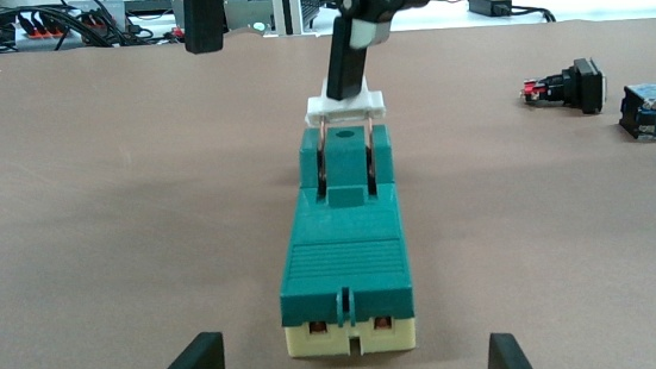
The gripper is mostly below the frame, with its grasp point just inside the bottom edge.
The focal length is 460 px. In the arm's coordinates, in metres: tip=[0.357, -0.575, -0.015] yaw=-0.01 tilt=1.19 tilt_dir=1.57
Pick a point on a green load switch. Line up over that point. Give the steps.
Green load switch: at (347, 263)
Going straight down, the gripper lands at: (355, 360)
Offset right in the picture ≈ -0.002 m
Offset up in the picture ≈ 0.011 m
Picture right, in the arm's axes = (cos(yaw), sin(yaw)) = (cos(-0.01), sin(-0.01)) = (1.000, -0.010)
Picture up, in the arm's axes = (-sin(yaw), cos(yaw)) = (0.010, 1.000)
Move = offset right × picture right + offset up × picture up = -0.002 × (1.000, -0.010) + 0.011 × (0.010, 1.000) = (-0.002, 0.011) m
Goal = tip + move = (0.357, -0.575) + (-0.002, 0.011) = (0.355, -0.564) m
Length of the move = √((-0.002)² + 0.011²) = 0.011 m
Lined up to begin with (within 0.02 m)? 0.011 < 0.02, so yes
